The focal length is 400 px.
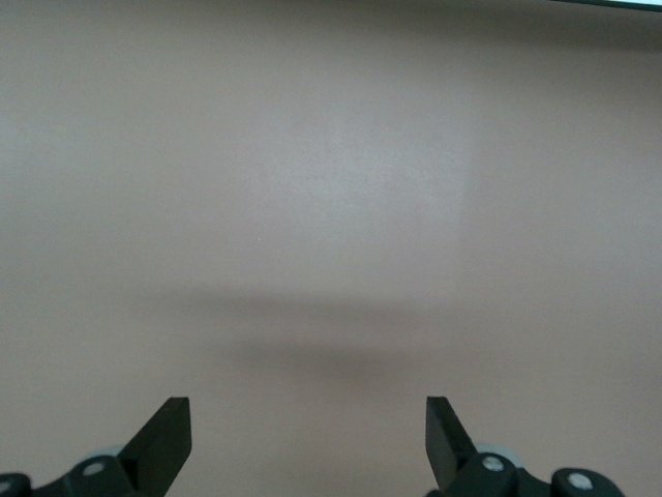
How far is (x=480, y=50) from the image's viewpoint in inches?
21.14

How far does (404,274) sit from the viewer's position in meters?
0.556

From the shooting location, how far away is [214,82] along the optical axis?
0.537 m

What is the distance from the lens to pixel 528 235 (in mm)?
554

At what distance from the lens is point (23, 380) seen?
56.0 centimetres

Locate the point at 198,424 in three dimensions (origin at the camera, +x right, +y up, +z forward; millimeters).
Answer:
(-193, -243, 566)

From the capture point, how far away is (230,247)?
55.1 cm

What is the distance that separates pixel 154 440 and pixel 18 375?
598mm

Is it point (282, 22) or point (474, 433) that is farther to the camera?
point (474, 433)

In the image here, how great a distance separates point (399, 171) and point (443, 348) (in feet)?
0.833

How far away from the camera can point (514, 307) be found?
0.561 m

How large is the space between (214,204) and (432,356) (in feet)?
1.212

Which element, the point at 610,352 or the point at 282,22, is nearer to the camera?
the point at 282,22

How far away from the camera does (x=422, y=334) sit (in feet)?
1.839

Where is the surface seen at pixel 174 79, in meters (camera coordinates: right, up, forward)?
(-0.215, 0.234, 0.536)

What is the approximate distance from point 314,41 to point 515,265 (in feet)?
1.346

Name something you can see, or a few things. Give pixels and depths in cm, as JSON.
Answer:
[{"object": "table", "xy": [331, 207], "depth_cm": 54.9}]
